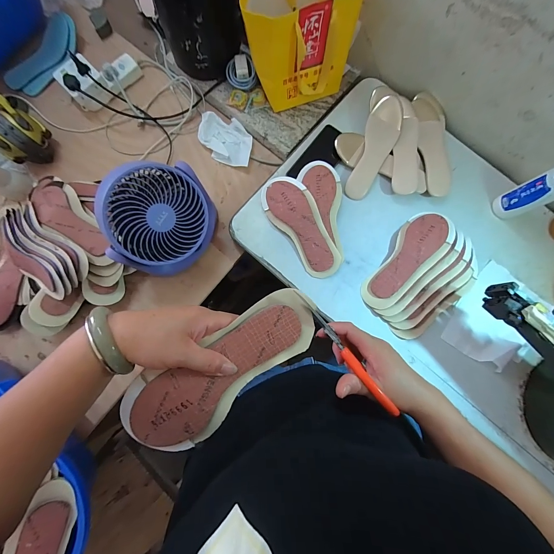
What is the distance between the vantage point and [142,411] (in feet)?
0.93

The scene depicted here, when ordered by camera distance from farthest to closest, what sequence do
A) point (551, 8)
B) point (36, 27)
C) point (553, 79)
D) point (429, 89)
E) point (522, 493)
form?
1. point (36, 27)
2. point (429, 89)
3. point (553, 79)
4. point (551, 8)
5. point (522, 493)

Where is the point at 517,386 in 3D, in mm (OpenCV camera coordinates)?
(506, 230, 563)

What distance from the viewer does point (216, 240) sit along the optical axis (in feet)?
2.13

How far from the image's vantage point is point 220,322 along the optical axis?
0.28 metres

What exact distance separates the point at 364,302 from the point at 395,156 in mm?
327

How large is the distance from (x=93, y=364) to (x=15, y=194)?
668 millimetres

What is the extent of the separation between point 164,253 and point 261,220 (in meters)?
0.22

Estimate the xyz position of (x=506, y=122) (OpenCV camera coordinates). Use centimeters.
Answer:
(46.7, -31.4, 54.5)

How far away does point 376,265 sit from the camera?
1.906 feet

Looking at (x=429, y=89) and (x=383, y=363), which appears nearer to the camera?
(x=383, y=363)

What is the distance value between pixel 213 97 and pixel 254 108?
0.11 m

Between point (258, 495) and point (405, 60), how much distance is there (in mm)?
815

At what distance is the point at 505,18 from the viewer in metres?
0.43

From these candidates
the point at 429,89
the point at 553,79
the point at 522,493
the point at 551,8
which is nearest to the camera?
the point at 522,493

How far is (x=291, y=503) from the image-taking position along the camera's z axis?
27.3cm

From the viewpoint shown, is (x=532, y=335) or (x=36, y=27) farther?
(x=36, y=27)

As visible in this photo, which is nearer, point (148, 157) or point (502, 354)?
point (502, 354)

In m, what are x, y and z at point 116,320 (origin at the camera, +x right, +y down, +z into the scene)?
(-0.144, 0.040, 0.241)

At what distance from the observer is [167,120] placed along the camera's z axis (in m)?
0.68

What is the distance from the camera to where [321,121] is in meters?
0.64

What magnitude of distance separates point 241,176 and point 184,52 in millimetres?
278

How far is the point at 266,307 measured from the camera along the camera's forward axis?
298 millimetres
